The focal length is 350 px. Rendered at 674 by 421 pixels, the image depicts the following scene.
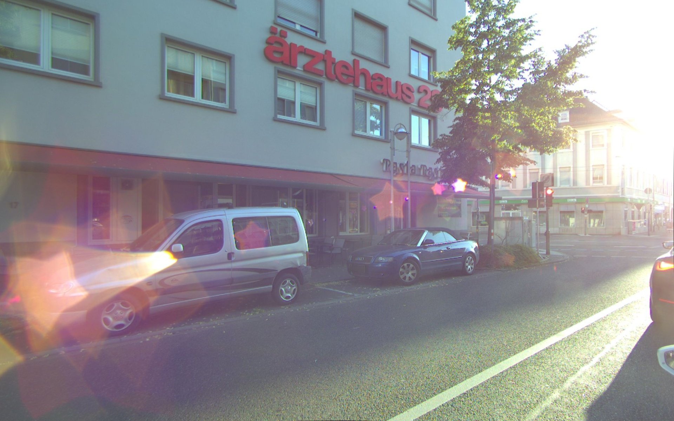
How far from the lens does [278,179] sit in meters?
9.19

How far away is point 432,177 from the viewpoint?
1659 centimetres

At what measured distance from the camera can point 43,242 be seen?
7.69 meters

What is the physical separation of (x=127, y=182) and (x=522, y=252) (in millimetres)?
12418

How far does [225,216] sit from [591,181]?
42222 mm

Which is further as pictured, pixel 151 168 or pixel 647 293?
pixel 151 168

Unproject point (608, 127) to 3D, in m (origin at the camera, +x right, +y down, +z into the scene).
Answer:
(27.91, -8.52, 35.86)

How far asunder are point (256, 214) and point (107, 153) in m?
4.76

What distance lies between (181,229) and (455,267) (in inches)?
288

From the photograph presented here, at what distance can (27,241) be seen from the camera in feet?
24.8

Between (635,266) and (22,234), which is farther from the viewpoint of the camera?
(635,266)

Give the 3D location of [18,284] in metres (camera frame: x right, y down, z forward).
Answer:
(-6.94, 1.49, 7.46)

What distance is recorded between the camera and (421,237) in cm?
893

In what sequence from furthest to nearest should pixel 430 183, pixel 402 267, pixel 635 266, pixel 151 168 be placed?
pixel 430 183
pixel 635 266
pixel 402 267
pixel 151 168

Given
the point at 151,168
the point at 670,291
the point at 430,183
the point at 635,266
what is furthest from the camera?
the point at 430,183

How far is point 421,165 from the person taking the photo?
15945 millimetres

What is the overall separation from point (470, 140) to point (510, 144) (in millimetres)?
1421

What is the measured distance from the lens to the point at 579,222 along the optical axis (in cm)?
3689

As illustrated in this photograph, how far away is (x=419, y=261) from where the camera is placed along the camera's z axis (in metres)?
8.61

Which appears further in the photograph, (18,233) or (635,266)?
(635,266)

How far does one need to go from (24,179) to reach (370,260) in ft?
25.7

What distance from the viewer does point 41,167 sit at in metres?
6.22

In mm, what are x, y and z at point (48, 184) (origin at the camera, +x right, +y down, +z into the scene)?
(-6561, -620, 7782)
